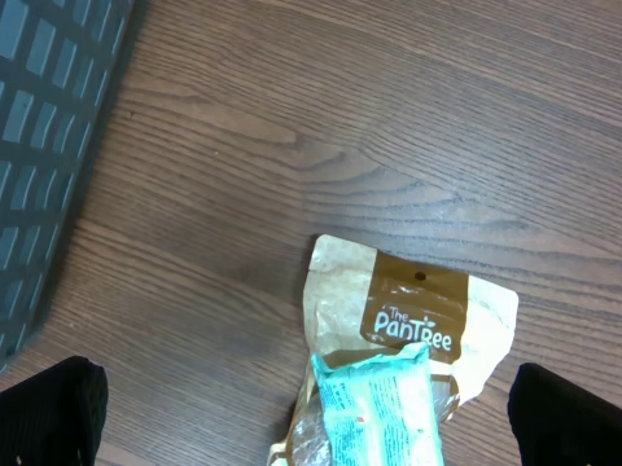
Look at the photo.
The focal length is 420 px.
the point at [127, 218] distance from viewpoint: 0.324 m
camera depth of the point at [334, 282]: 0.291 m
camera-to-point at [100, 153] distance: 0.322 m
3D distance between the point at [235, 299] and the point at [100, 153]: 0.154 m
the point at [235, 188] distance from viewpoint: 0.321 m
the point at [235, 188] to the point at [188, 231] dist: 0.049 m
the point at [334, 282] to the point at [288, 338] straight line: 0.066 m
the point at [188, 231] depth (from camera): 0.323 m
